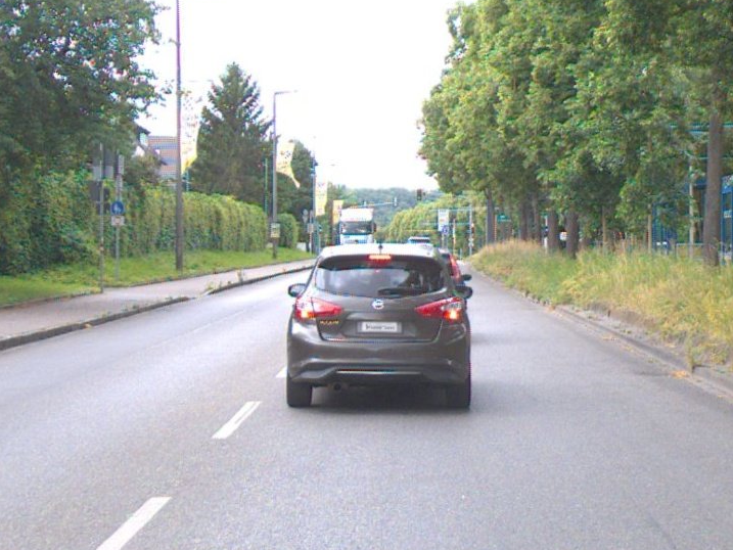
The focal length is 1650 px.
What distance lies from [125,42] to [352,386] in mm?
24805

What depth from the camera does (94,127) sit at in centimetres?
3940

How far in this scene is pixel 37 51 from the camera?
38518 mm

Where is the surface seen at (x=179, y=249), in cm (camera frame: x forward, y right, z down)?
(7932, -891, -113)

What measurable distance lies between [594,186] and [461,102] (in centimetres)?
2925

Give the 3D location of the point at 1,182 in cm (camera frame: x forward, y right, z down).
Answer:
(4340, -944, -228)

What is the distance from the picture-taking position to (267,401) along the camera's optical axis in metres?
16.7

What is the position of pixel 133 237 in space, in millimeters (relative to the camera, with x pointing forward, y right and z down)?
(64867, -9051, -1392)

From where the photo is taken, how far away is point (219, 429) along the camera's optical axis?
46.7 ft

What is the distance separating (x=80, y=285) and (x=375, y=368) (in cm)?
3296

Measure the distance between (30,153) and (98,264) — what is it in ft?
47.5

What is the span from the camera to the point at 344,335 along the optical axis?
15.1 m

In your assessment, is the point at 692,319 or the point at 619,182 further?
the point at 619,182

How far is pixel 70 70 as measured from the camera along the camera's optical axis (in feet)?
131

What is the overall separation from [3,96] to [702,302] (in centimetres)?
2028

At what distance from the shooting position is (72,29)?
122 ft

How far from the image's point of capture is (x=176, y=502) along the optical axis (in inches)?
404

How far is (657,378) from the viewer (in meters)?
19.8

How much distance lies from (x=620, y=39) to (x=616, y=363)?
5.55m
